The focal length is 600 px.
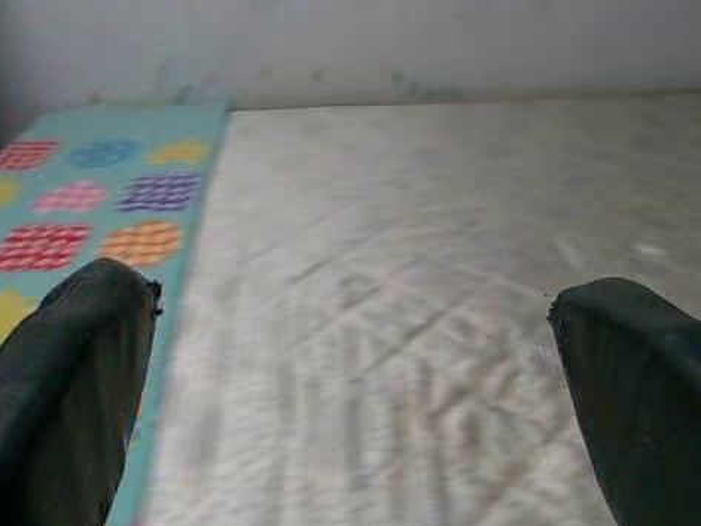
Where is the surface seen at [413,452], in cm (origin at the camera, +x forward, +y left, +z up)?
(59.6, -6.0, -18.4)

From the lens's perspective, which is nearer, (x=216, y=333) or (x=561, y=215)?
(x=216, y=333)

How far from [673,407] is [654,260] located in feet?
2.930

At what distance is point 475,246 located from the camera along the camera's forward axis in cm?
90.7

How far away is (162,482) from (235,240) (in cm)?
43.2

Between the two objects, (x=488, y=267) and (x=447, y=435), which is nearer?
(x=447, y=435)

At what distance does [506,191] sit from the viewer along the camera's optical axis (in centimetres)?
105.3

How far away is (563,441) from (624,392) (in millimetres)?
571

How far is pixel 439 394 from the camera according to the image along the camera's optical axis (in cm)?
66.1

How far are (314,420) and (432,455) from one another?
0.405 feet

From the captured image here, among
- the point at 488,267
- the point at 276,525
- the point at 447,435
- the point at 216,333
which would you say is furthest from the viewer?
the point at 488,267

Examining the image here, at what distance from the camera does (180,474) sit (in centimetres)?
57.2

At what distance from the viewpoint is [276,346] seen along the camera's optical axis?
0.724 m

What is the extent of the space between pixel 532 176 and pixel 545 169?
0.042 metres

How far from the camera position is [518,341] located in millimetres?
731

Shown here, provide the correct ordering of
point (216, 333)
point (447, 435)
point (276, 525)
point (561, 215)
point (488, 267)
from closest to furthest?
point (276, 525) < point (447, 435) < point (216, 333) < point (488, 267) < point (561, 215)

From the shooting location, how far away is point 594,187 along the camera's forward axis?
42.07 inches

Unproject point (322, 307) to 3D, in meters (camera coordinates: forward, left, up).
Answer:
(0.785, 0.038, -0.058)

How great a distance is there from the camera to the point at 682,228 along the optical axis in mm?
952

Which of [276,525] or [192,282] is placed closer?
[276,525]

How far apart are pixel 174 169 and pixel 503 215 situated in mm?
597

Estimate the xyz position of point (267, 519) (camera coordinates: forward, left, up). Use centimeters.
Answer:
(53.4, 7.4, -22.7)

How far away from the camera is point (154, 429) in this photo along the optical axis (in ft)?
2.009
